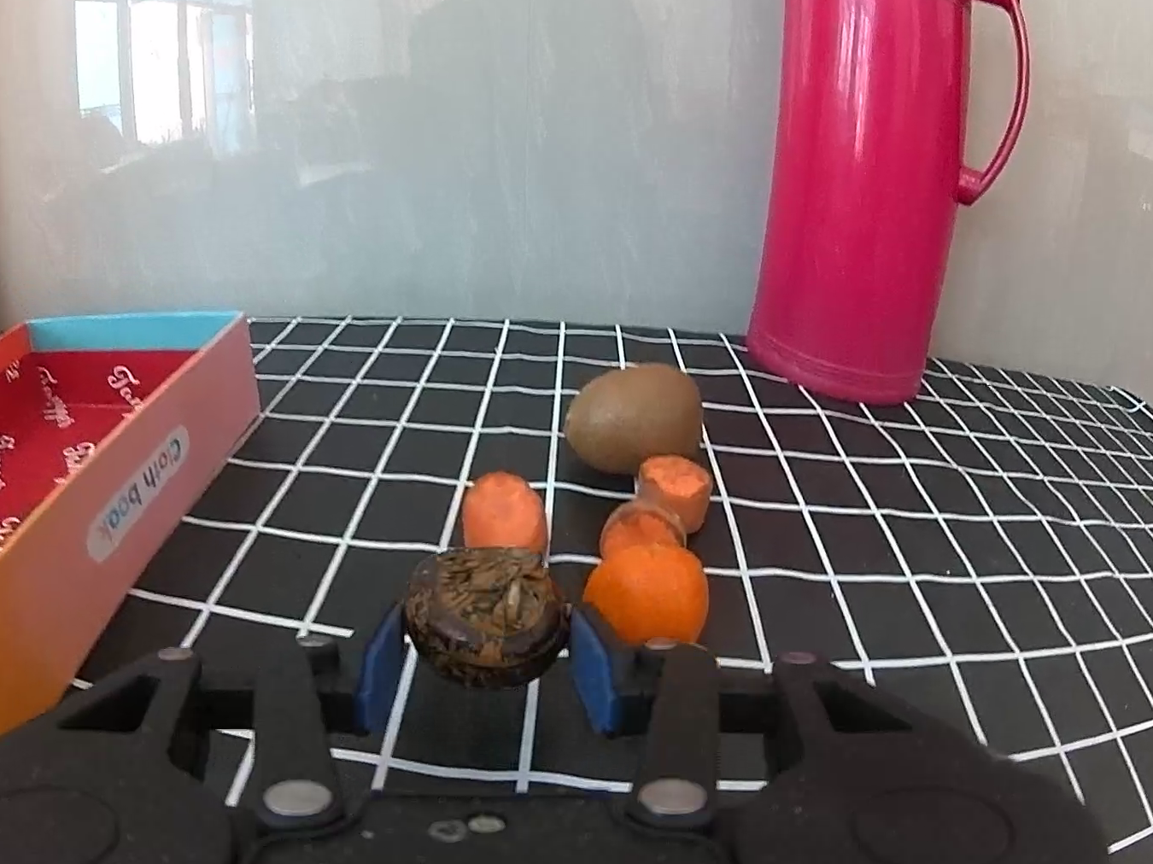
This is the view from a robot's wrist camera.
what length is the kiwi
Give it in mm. About 61 mm.
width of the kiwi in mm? About 41 mm.
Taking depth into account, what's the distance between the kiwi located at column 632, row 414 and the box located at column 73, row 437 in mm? About 300 mm.
